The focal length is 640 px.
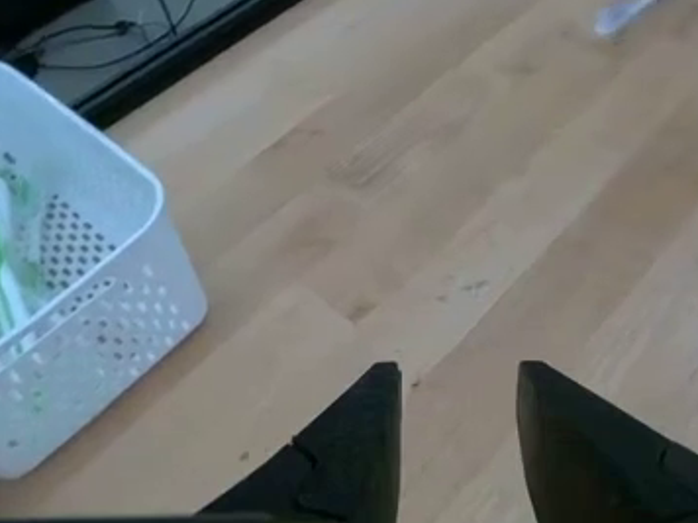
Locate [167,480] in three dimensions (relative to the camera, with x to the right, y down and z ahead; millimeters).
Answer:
(-82, 100, 293)

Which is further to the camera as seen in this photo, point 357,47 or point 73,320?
point 357,47

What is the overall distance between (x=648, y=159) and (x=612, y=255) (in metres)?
0.075

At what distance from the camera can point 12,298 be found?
1.064ft

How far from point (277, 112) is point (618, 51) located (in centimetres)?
23.5

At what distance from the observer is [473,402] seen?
0.945 feet

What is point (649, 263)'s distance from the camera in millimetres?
315

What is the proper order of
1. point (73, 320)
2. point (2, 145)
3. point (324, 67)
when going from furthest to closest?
point (324, 67)
point (2, 145)
point (73, 320)

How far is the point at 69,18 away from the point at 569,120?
7.714 feet

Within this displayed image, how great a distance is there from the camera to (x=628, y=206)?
1.113 ft

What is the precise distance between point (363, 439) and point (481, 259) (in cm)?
27.0

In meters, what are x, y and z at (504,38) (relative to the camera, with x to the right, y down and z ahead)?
(0.111, -0.159, 0.447)

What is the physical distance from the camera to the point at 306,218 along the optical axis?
375 millimetres

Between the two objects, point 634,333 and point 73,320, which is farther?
point 634,333

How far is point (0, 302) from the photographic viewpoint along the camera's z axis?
32.4cm

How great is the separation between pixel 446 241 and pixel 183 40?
272mm

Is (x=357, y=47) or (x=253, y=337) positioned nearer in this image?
(x=253, y=337)

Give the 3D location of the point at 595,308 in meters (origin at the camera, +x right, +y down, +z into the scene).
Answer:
(0.122, 0.023, 0.305)

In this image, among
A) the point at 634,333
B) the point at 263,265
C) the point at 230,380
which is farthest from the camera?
the point at 263,265

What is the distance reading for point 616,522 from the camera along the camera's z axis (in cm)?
6.5

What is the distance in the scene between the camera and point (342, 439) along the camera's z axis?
0.246 ft

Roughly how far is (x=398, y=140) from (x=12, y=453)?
0.268 meters

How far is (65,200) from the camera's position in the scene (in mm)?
412
